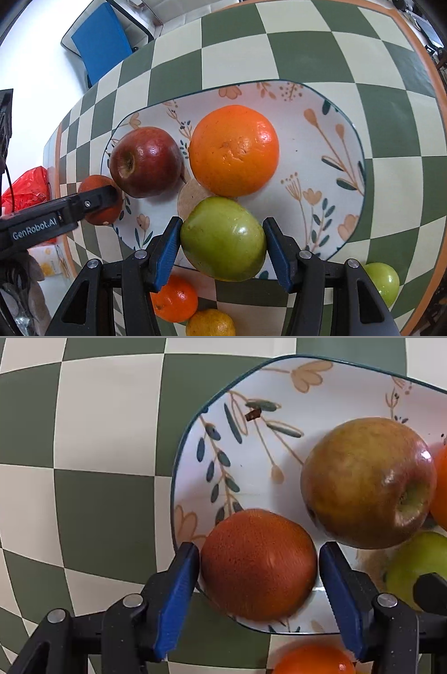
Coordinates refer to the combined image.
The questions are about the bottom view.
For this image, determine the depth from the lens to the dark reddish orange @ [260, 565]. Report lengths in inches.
4.1in.
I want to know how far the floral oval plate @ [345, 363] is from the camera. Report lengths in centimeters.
12.7cm.
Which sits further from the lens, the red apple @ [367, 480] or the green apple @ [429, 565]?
The green apple.
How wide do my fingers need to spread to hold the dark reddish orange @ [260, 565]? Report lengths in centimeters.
5.2cm.
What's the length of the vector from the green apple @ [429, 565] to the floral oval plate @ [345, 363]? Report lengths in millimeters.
125mm.
